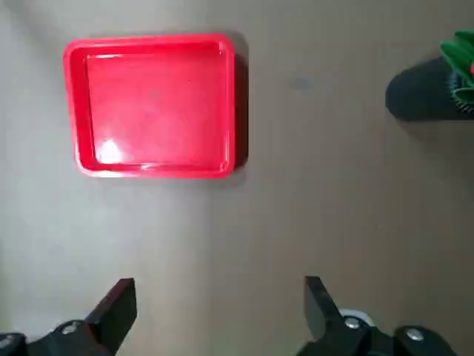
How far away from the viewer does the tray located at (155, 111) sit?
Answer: 22.5 in
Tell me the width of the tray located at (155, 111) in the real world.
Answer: 13.9 in
